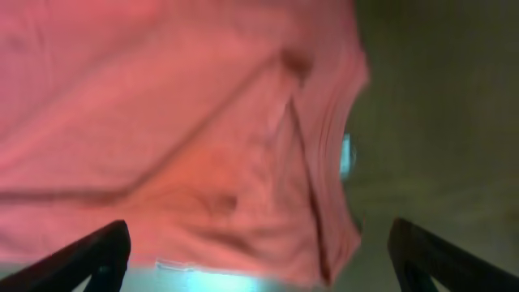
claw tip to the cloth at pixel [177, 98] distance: 8.3 in.
